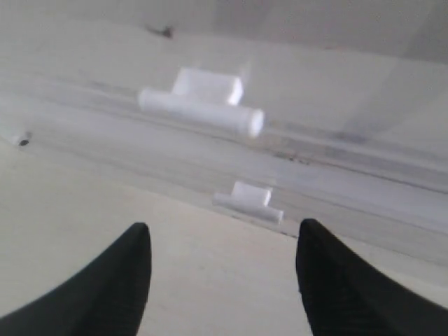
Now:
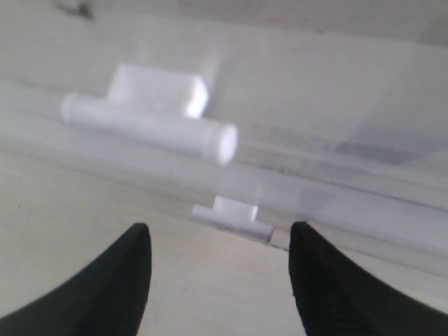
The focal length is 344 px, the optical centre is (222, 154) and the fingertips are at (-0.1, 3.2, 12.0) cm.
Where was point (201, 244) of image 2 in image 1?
[218, 230]
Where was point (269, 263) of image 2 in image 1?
[278, 247]
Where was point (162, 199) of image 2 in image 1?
[186, 190]
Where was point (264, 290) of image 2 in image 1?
[272, 270]
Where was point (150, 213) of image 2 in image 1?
[175, 201]
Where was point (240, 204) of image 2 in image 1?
[256, 189]
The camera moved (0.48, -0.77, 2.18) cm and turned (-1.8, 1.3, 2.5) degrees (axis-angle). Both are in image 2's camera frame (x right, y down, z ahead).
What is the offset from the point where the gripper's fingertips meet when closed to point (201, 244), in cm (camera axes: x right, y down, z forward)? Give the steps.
In image 1: (218, 230)
Lens distortion: small
Without the rotation = (218, 230) rotated by (1.8, -1.3, -2.5) degrees = (213, 219)
Parallax in y = 219 − 244 = -25 px
Pixels from centre = 219 − 154 = 65 px
Depth = (focal length × move down − pixels from centre × move ahead) / parallax = (344 × (-0.77) − 65 × 2.18) / (-25) = (-264.88 − 141.7) / (-25) = -406.58 / (-25) = 16.3 cm
Right of the camera = (x − centre x) × depth / focal length = (201 − 222) × 16.3 / 344 = -1.0 cm
Down from the camera = (y − centre y) × depth / focal length = (244 − 154) × 16.3 / 344 = 4.3 cm
Offset = (right, down, depth) − fingertips = (-1.0, 4.3, 16.3) − (-0.1, 3.2, 12.0) = (-0.9, 1.1, 4.3) cm
Between the fingers? no
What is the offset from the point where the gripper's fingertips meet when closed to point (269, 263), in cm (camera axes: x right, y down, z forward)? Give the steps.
In image 1: (278, 247)
Lens distortion: small
Without the rotation = (278, 247) rotated by (1.8, -1.3, -2.5) degrees = (273, 233)
Parallax in y = 233 − 263 = -30 px
Pixels from centre = 233 − 154 = 79 px
Depth = (focal length × move down − pixels from centre × move ahead) / parallax = (344 × (-0.77) − 79 × 2.18) / (-30) = (-264.88 − 172.22) / (-30) = -437.1 / (-30) = 14.6 cm
Right of the camera = (x − centre x) × depth / focal length = (269 − 222) × 14.6 / 344 = 2.0 cm
Down from the camera = (y − centre y) × depth / focal length = (263 − 154) × 14.6 / 344 = 4.6 cm
Offset = (right, down, depth) − fingertips = (2.0, 4.6, 14.6) − (-0.1, 3.2, 12.0) = (2.1, 1.4, 2.6) cm
Between the fingers? no
